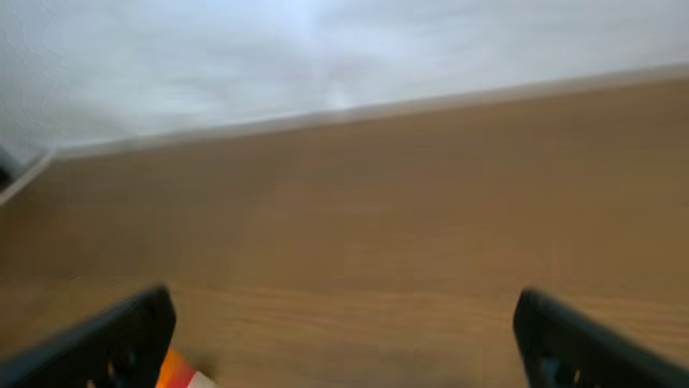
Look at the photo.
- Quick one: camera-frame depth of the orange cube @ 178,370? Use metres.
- Somewhere near 0.295 m.
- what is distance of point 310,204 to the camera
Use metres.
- I'd estimate 0.486 m.
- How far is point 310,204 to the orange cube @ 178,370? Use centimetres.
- About 25.3 cm, straight-line.
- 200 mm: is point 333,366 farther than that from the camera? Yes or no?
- yes
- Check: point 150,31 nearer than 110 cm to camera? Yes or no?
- yes
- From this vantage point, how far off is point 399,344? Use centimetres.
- That's 30.4 cm.
